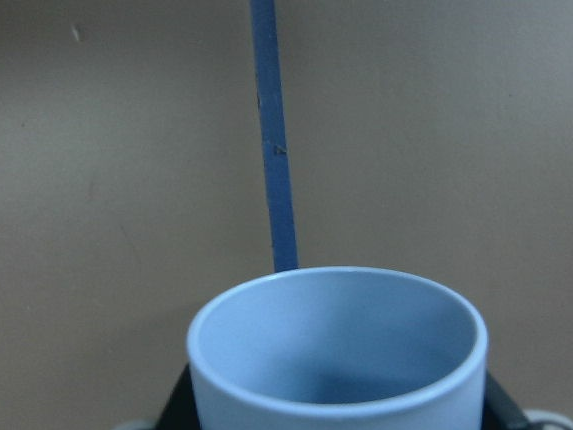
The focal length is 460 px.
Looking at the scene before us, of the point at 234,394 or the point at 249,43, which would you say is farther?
the point at 249,43

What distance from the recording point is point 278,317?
0.569 feet

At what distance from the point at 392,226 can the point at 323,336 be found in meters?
0.056

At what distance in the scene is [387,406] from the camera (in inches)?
4.25

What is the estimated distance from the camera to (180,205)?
0.186 meters

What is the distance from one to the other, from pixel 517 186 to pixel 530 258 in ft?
0.106

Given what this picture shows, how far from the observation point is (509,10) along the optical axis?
201mm

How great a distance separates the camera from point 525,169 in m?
0.202

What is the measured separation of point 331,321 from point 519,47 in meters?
0.145

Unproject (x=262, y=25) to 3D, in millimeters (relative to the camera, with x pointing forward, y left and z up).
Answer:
(189, 10, 78)

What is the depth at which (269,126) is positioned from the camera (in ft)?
0.623

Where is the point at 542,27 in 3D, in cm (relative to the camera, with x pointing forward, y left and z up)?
(20.2, -11.4, 8.3)

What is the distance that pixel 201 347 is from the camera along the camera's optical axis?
0.164 meters

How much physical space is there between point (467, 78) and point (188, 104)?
11.9 centimetres

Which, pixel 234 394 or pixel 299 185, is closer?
pixel 234 394

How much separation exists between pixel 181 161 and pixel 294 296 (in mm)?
70

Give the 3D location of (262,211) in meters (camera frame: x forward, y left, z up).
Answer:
(0.190, 0.010, 0.001)

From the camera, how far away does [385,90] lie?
195mm

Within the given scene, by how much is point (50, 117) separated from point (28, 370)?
9.8cm

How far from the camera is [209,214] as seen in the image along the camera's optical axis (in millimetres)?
188
